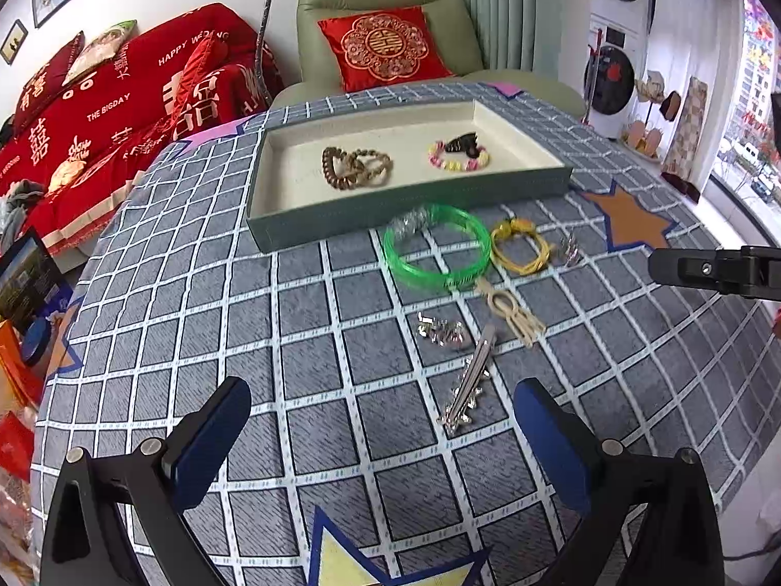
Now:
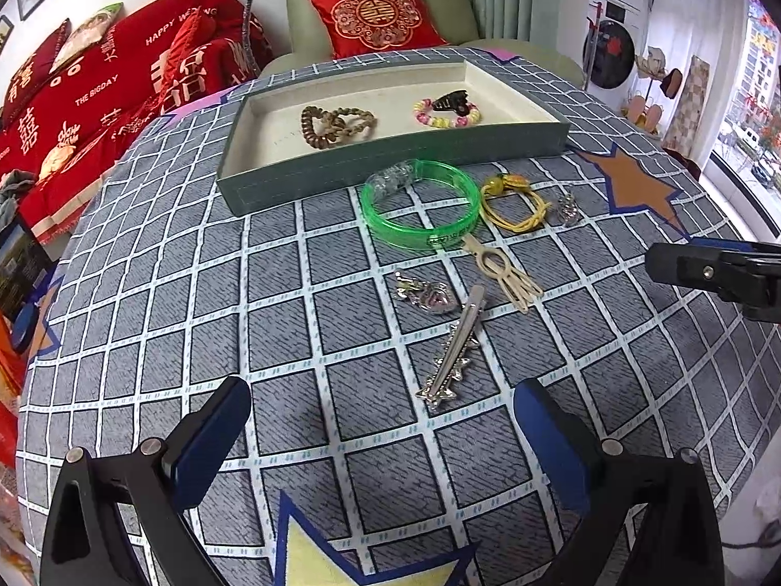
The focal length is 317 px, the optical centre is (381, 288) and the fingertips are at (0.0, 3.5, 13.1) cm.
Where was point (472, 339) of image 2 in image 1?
[484, 372]
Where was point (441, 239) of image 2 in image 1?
[456, 282]
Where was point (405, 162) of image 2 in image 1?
[422, 207]
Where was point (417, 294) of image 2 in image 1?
[436, 332]
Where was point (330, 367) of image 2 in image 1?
[359, 396]
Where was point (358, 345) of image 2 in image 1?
[384, 377]
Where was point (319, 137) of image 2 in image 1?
[340, 178]
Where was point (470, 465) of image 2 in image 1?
[483, 480]
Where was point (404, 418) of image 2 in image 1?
[426, 440]
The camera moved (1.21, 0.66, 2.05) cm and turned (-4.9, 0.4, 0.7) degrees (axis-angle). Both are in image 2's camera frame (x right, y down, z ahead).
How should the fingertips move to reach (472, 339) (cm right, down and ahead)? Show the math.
Match in image 1: (484, 372)
Lens distortion: small
Without the rotation = (484, 372) rotated by (4.9, -0.4, -0.7) degrees = (481, 342)
Parallax in x = 481 - 472 = 9 px, too small to triangulate
Depth by eye ≈ 14.2 cm
Right of the camera ≈ 4.2 cm
Down from the camera ≈ 2.4 cm
Offset = (right, down, depth) - fingertips = (4.2, 2.4, 14.2) - (0.0, 3.5, 13.1) = (4.2, -1.1, 1.1) cm
If I closed now, would that point be between the fingertips? maybe
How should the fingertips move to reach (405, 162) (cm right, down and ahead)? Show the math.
Match in image 1: (422, 207)
Lens distortion: too large to triangulate
Depth by eye ≈ 21.1 cm
Right of the camera ≈ 1.7 cm
Down from the camera ≈ -8.9 cm
Offset = (right, down, depth) - fingertips = (1.7, -8.9, 21.1) - (0.0, 3.5, 13.1) = (1.7, -12.4, 8.0) cm
If I closed now, would that point be between the fingertips? no
